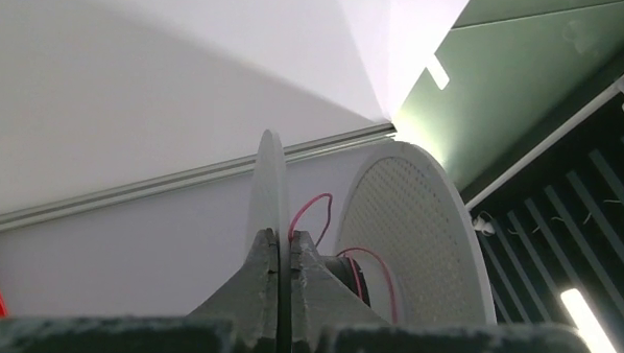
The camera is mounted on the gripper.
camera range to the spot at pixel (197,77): 28.4 inches
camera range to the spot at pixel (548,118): 75.7 inches
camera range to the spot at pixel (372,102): 40.5 inches
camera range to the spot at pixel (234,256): 37.0 inches
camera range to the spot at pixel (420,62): 37.6 inches
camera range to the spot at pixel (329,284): 3.9 inches
